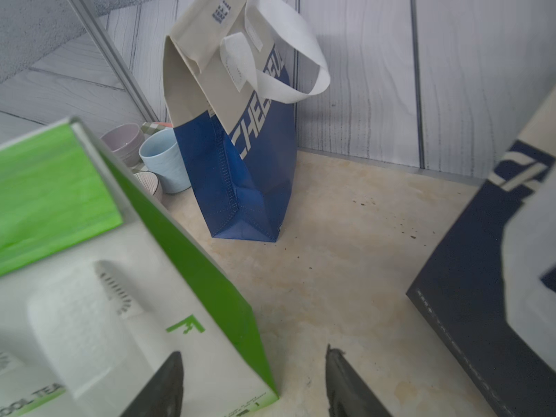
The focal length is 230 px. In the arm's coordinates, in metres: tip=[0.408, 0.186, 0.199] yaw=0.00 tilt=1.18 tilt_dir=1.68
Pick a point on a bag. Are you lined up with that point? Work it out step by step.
Bag: at (229, 91)
Going straight down, the gripper lands at: (304, 402)
Error right in the picture ≈ -0.024 m
Error up in the picture ≈ 0.203 m
Picture right, in the arm's axes = (cos(yaw), sin(yaw)) = (cos(0.00), sin(0.00)) = (1.000, 0.000)
Picture up, in the arm's axes = (-sin(yaw), cos(yaw)) = (0.000, 1.000)
Move = error right · picture right + error up · picture up = -0.024 · (1.000, 0.000) + 0.203 · (0.000, 1.000) = (-0.024, 0.203) m
Target = tip + move = (0.408, 0.186) + (-0.024, 0.203) = (0.384, 0.389) m
Length of the move = √((-0.024)² + 0.203²) = 0.204 m
Lined up (within 0.02 m)? 0.204 ≥ 0.02, so no
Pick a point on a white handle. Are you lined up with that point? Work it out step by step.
White handle: at (284, 19)
Going straight down, the gripper lands at: (304, 402)
Error right in the picture ≈ 0.037 m (measured parallel to the ground, though from here the point appears left of the landing spot)
Error up in the picture ≈ 0.276 m
Picture right, in the arm's axes = (cos(yaw), sin(yaw)) = (cos(0.00), sin(0.00)) = (1.000, 0.000)
Picture up, in the arm's axes = (-sin(yaw), cos(yaw)) = (0.000, 1.000)
Move = error right · picture right + error up · picture up = 0.037 · (1.000, 0.000) + 0.276 · (0.000, 1.000) = (0.037, 0.276) m
Target = tip + move = (0.408, 0.186) + (0.037, 0.276) = (0.445, 0.462) m
Length of the move = √(0.037² + 0.276²) = 0.278 m
Lined up (within 0.02 m)? 0.278 ≥ 0.02, so no
